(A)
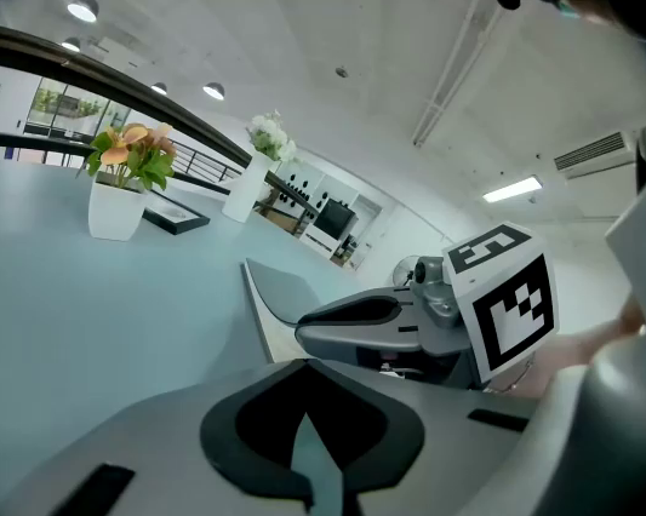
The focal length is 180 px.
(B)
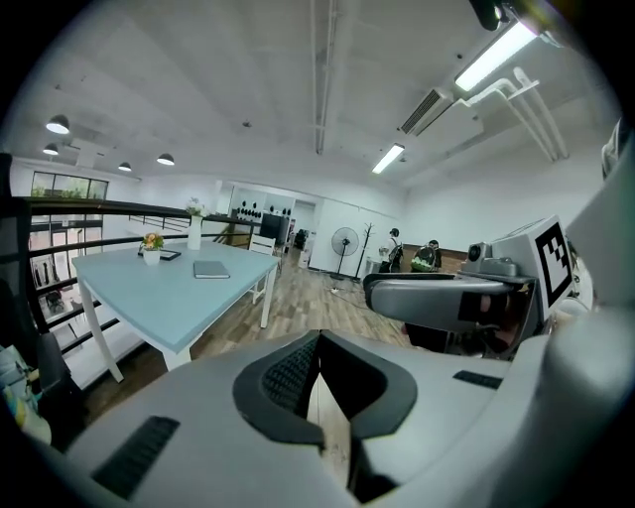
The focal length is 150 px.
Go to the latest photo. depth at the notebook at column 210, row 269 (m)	0.64
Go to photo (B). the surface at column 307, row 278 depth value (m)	3.49
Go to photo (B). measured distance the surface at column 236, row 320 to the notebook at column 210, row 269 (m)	1.05
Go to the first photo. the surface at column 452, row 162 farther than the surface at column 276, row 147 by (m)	2.78
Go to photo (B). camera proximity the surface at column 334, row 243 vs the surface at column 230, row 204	surface at column 334, row 243
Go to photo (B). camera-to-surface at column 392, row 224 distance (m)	4.11
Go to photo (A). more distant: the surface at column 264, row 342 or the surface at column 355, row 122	surface at column 355, row 122
